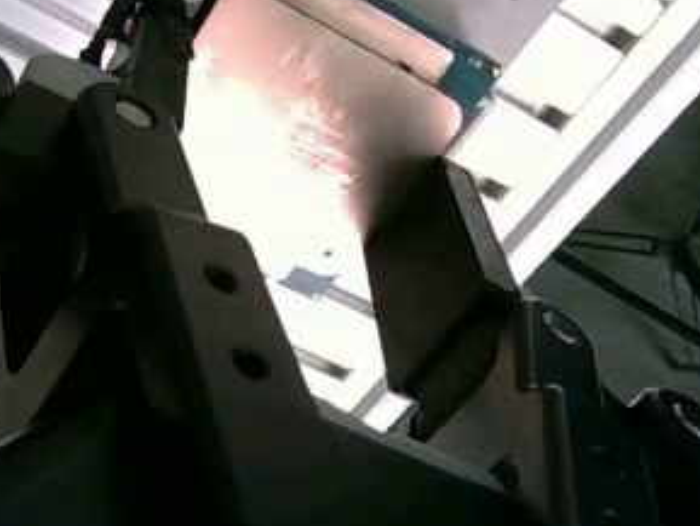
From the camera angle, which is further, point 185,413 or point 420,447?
point 420,447

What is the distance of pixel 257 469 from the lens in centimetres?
7.1

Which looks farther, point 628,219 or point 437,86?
point 628,219

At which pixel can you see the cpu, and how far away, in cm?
[311, 153], 14.9 cm

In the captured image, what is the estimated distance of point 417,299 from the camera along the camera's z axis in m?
0.14

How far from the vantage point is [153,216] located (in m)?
0.09

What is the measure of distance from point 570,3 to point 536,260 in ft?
0.39

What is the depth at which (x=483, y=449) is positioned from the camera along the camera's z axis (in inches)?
4.36

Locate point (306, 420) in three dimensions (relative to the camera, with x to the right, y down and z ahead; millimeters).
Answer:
(-4, 13, 79)

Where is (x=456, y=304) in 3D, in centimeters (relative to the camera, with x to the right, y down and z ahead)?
(1.4, 0.5, 13.5)

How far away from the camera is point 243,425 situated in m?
0.07

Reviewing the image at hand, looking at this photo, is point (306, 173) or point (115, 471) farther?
point (306, 173)

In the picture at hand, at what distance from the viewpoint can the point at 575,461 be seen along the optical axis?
95 mm

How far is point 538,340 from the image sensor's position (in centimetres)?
11.8

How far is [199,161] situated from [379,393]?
0.34m

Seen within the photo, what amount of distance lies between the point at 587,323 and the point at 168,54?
5.001 ft

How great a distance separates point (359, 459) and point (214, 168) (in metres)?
0.07

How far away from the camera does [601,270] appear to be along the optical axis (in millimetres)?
1394
